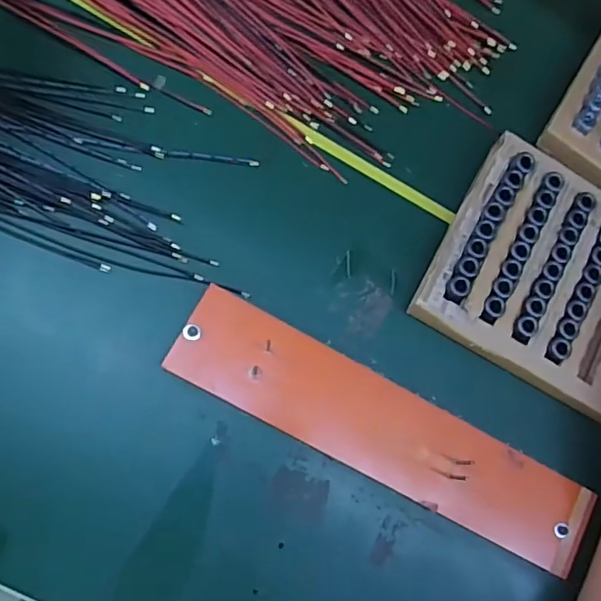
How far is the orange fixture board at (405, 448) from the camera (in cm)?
42.5
